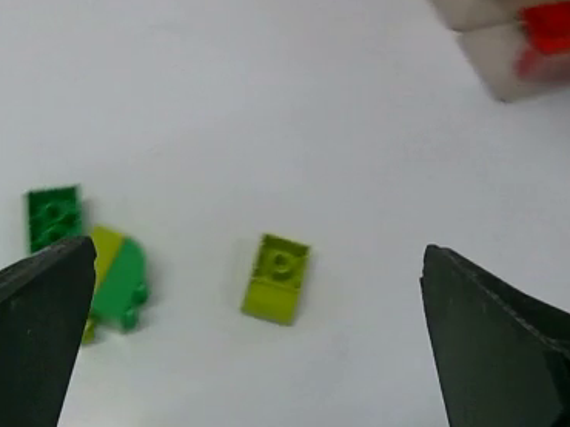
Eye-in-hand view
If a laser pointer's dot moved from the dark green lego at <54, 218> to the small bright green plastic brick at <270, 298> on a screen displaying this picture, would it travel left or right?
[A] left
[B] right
B
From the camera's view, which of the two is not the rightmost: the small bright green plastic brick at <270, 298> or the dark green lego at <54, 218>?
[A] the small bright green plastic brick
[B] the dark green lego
B
